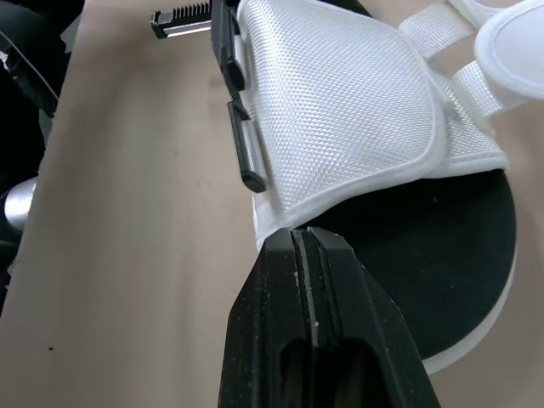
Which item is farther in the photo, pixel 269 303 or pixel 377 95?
pixel 377 95

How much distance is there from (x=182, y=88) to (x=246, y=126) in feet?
0.41

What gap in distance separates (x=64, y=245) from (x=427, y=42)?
0.21 m

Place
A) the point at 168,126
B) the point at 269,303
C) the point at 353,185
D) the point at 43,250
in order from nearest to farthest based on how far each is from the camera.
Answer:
the point at 269,303, the point at 353,185, the point at 43,250, the point at 168,126

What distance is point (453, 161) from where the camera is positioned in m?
0.12

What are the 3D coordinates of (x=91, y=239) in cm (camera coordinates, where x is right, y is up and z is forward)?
(-9.0, -1.9, 16.7)

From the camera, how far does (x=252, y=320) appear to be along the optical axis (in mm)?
61

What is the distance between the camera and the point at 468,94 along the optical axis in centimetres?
12.9

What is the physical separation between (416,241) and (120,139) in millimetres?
174

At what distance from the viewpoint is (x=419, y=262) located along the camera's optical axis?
0.365 feet

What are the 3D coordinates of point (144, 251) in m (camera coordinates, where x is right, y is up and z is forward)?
(-0.061, -0.024, 0.160)

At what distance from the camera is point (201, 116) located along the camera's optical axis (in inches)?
8.10

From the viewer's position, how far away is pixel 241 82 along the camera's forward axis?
128mm

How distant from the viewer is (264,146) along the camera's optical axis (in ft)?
0.38

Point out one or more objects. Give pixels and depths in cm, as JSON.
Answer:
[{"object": "black foot-bed", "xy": [450, 246], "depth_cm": 11.5}]

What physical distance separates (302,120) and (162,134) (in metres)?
0.12

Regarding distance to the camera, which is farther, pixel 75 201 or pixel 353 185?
pixel 75 201

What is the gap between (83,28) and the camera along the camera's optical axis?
281mm
